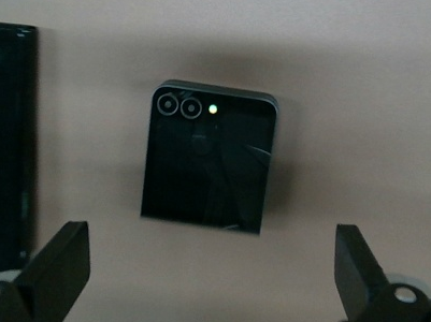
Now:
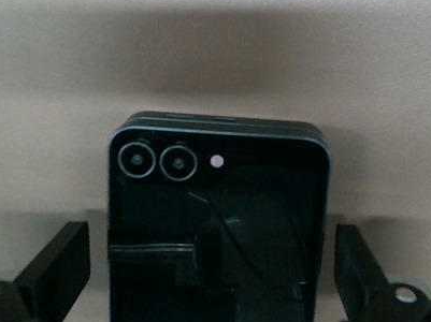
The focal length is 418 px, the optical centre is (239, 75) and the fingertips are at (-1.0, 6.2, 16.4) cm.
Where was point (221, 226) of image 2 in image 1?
[212, 146]
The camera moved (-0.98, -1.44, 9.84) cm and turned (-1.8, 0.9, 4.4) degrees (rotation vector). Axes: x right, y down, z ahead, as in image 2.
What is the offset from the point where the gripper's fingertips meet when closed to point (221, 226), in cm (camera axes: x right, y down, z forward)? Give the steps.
In image 1: (212, 146)
Lens distortion: small
With the camera's turn undone = (212, 146) rotated by (1.8, -0.9, -4.4) degrees = (211, 135)
Shift in y = 135 - 226 = -91 px
Pixels from centre = 135 - 75 = 60 px
Depth = (focal length × move down - pixels from centre × move ahead) / shift = (418 × (-1.44) - 60 × 9.84) / (-91) = (-601.92 - 590.4) / (-91) = -1192.32 / (-91) = 13.1 cm
Right of the camera = (x - centre x) × depth / focal length = (221 - 239) × 13.1 / 418 = -0.6 cm
Down from the camera = (y - centre y) × depth / focal length = (226 - 75) × 13.1 / 418 = 4.7 cm
Offset = (right, down, depth) - fingertips = (-0.6, 4.7, 13.1) - (-1.0, 6.2, 16.4) = (0.4, -1.5, -3.3) cm
Between the fingers? maybe
